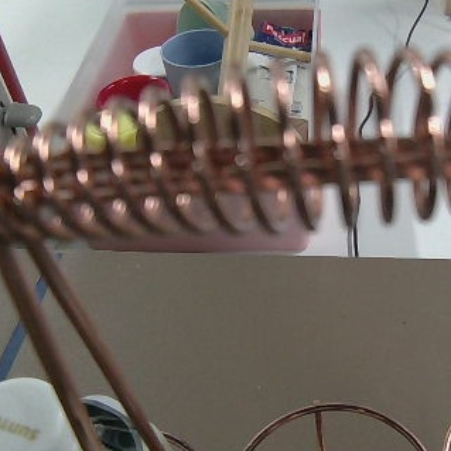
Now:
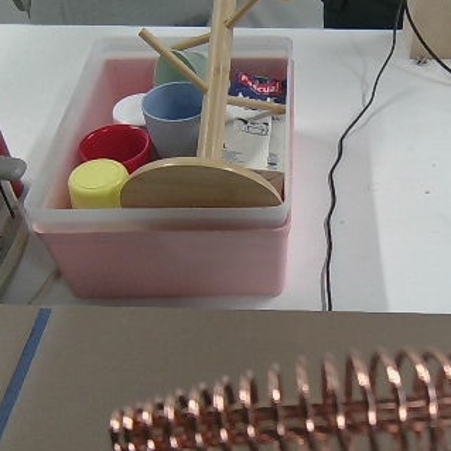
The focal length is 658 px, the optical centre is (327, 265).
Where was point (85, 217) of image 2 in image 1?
hidden
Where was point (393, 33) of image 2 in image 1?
out of view
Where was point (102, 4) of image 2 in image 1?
out of view
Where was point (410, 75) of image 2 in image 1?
[445, 31]
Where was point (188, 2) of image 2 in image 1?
out of view
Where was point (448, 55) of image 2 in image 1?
out of view
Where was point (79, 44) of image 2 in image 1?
[106, 8]
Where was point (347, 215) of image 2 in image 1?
hidden
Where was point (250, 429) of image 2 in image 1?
[162, 159]
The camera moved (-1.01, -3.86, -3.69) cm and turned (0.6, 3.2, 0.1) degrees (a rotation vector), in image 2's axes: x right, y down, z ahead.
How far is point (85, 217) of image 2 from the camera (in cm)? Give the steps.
Match in image 1: hidden, so can't triangulate
Estimated depth ≈ 59.7 cm
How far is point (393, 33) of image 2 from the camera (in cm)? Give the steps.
Match in image 1: out of view, so can't triangulate
Estimated depth ≈ 108.9 cm
